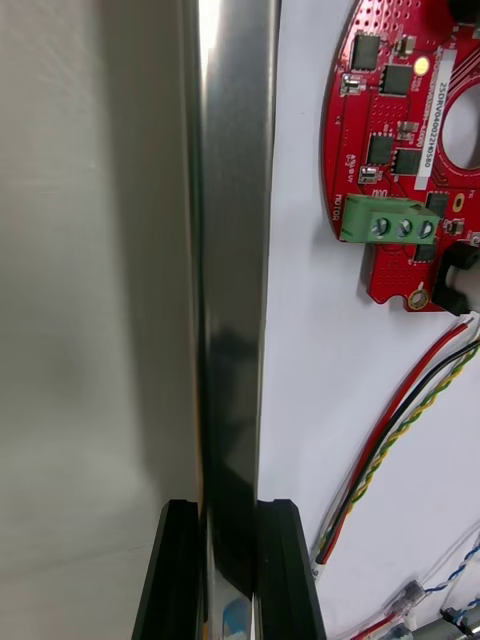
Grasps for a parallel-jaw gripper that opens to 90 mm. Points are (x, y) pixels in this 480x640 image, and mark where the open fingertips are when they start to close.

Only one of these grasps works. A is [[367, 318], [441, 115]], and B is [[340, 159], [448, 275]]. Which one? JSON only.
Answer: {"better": "A", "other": "slips"}

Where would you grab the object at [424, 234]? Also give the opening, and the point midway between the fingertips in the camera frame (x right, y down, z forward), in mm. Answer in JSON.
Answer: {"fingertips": [[383, 274], [400, 158]], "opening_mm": 31, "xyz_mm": [43, -27, 105]}

